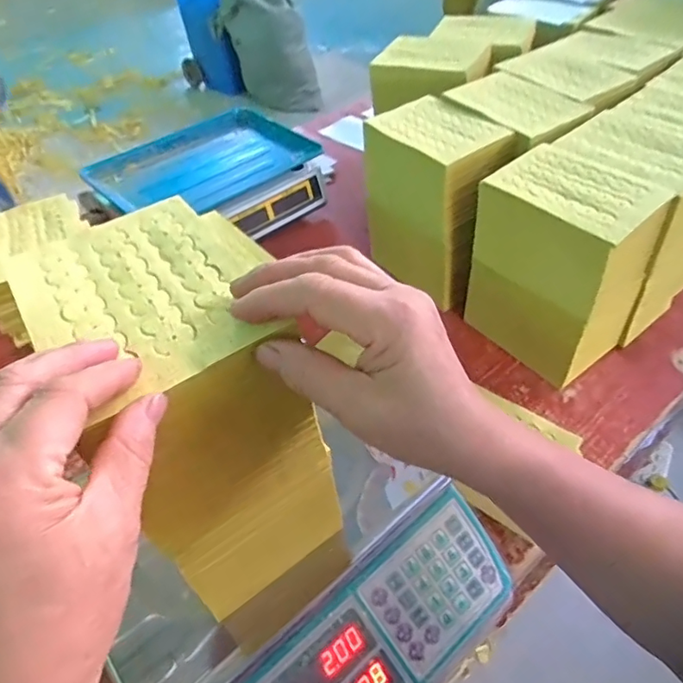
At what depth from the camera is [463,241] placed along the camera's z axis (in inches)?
25.43

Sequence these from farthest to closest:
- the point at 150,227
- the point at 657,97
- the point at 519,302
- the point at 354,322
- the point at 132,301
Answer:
the point at 657,97, the point at 519,302, the point at 150,227, the point at 132,301, the point at 354,322

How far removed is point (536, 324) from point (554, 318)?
0.093 feet

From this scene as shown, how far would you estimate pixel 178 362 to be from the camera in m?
0.25

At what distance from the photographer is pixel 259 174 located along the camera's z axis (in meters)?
0.85

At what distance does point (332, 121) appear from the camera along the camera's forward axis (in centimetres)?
111.5

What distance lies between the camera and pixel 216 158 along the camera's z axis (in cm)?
87.2

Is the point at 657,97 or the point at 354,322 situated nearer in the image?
the point at 354,322

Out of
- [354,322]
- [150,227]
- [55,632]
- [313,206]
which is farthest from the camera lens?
[313,206]

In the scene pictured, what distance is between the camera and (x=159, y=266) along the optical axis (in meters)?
0.31

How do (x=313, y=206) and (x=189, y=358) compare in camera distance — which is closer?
(x=189, y=358)

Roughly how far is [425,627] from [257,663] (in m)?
0.14

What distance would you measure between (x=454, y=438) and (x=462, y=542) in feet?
0.85

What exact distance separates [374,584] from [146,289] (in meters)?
0.30

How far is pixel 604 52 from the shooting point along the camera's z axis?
0.76 metres

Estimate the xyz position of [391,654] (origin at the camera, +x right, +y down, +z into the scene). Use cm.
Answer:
(3.9, 24.8, 41.0)

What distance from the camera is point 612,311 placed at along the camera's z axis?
25.60 inches

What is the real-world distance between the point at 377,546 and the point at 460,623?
0.10 m

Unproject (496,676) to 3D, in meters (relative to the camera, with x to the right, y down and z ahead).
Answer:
(0.354, 0.766, 1.184)

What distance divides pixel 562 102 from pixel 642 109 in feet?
0.33

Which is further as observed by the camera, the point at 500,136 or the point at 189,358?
the point at 500,136

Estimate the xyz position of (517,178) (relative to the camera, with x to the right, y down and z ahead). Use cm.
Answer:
(19.1, -17.7, 55.9)

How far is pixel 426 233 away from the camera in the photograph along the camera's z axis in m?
0.68
